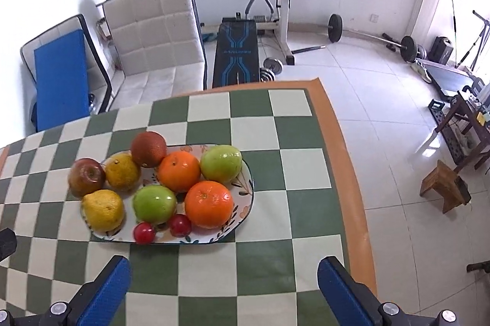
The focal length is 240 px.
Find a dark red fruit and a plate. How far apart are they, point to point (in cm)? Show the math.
Dark red fruit: at (179, 224), depth: about 30.6 cm
Plate: at (241, 188), depth: about 33.7 cm
Difference in the image plane: about 9.6 cm
Depth difference = 33.7 - 30.6 = 3.1 cm
Total distance = sqrt(difference in the image plane^2 + depth difference^2) = sqrt(9.6^2 + 3.1^2) = 10.1 cm
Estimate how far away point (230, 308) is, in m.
0.28
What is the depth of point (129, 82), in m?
0.96
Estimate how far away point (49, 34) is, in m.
0.69
